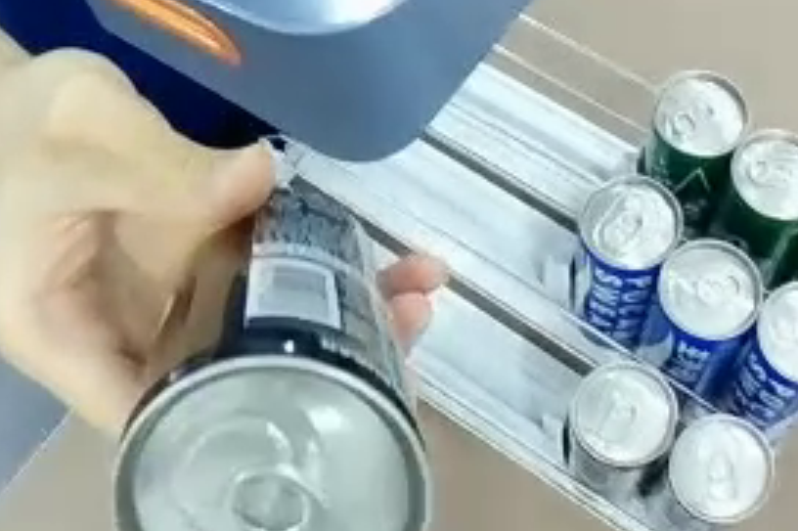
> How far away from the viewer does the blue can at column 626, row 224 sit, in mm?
506 mm.
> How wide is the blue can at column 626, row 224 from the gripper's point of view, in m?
0.043 m.
